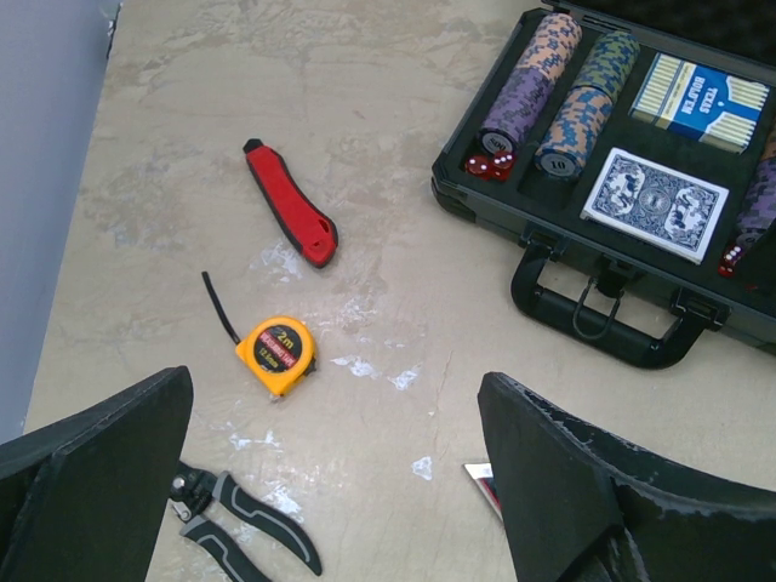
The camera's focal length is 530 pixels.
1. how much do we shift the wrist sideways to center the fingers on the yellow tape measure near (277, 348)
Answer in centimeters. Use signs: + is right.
-6.1
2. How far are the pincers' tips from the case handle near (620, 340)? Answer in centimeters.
32.7
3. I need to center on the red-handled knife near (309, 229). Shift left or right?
left
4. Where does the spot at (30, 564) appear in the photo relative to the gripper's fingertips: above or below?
Below
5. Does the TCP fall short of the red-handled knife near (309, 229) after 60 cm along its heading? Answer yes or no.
No
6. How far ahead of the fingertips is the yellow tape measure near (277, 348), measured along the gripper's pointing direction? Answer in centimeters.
17.0
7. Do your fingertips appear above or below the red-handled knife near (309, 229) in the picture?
Below
